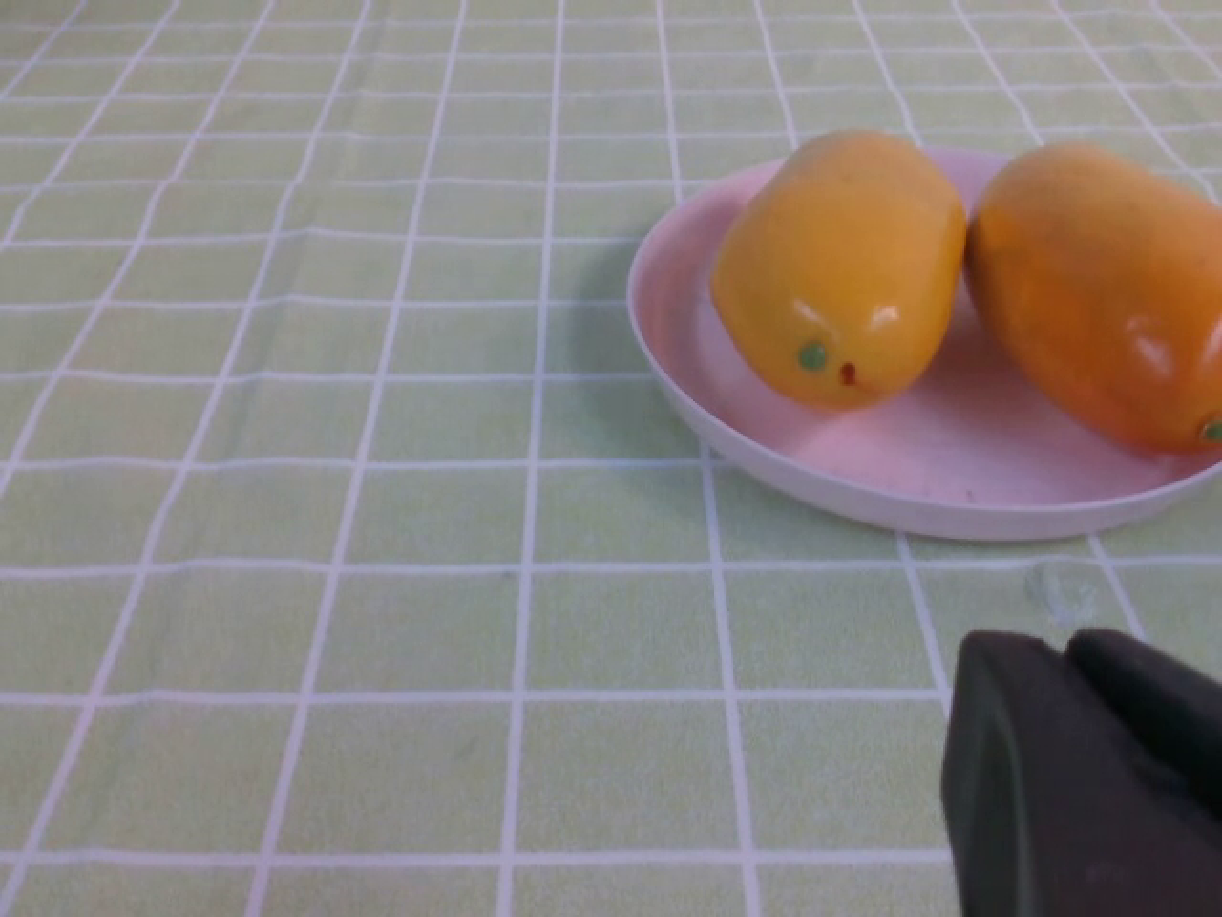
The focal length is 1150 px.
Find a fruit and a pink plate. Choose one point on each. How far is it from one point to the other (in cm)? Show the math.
Fruit: pixel (837, 262), depth: about 29.3 cm
Pink plate: pixel (969, 457), depth: about 32.0 cm
Offset in the image plane: about 6.4 cm
Depth offset = 32.0 - 29.3 = 2.7 cm
Straight-line distance = sqrt(offset in the image plane^2 + depth offset^2) = sqrt(6.4^2 + 2.7^2) = 6.9 cm
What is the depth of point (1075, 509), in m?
0.28
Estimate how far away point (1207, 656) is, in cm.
26.9
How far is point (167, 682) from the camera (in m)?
0.27
